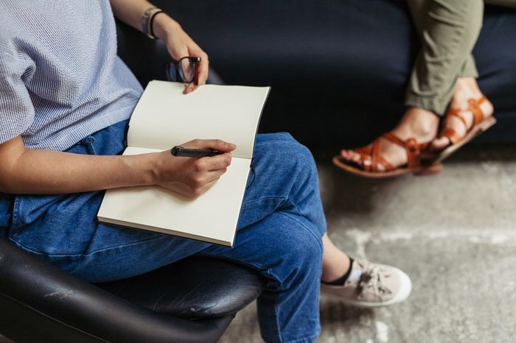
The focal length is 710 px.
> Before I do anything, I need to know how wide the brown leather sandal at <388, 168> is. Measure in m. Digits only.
0.1
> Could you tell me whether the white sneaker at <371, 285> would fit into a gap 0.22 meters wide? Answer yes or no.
Yes.
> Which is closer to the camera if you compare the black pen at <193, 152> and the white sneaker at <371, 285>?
black pen
